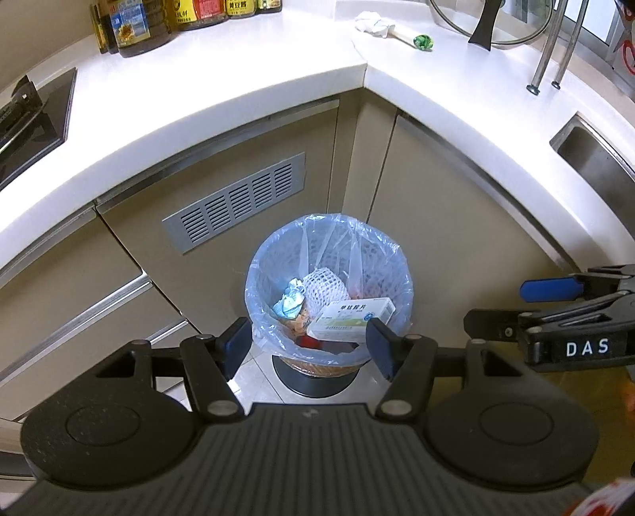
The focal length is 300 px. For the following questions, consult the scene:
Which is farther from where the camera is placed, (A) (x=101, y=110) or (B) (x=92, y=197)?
(A) (x=101, y=110)

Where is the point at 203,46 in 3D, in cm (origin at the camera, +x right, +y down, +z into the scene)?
(-17.5, -33.8, 37.7)

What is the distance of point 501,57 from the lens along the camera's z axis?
19.05 inches

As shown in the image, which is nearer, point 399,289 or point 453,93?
point 453,93

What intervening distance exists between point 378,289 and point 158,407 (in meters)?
0.479

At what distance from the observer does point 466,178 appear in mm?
320

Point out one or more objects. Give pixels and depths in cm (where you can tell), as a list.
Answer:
- white foam fruit net (327,287)
- white stone counter (222,99): 26.5 cm
- crumpled blue tissue (289,303): 49.3 cm
- black gas hob (31,118)
- steel sink (595,155)
- grey metal vent grille (237,200): 41.3 cm

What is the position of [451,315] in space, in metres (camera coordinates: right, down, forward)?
(0.242, 0.109, 0.461)

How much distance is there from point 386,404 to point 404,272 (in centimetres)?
39.3

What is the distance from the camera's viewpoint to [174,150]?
0.872ft

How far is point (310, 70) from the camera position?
307mm

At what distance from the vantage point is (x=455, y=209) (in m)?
0.362

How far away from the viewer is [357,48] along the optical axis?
0.363 m

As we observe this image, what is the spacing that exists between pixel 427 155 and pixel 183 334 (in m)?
0.571

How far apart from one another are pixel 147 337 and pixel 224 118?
452 mm

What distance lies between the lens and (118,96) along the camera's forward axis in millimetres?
292

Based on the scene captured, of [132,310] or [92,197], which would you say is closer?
[92,197]

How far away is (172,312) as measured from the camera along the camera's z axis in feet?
1.661
